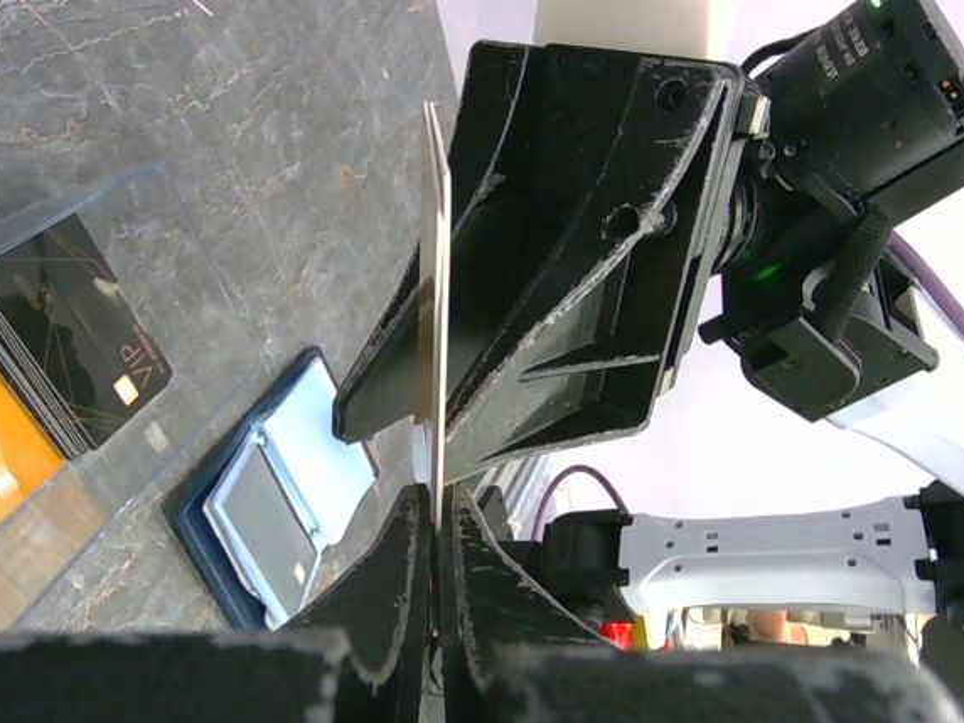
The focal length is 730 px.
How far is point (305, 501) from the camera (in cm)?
42.6
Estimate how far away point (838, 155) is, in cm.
23.8
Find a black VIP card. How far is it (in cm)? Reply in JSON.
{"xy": [49, 287], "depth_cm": 28.0}
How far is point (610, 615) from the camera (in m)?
0.55
